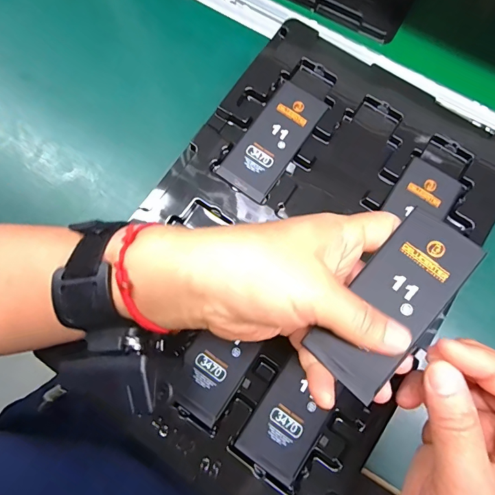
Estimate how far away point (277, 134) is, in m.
0.308
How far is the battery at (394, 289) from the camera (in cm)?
20.4
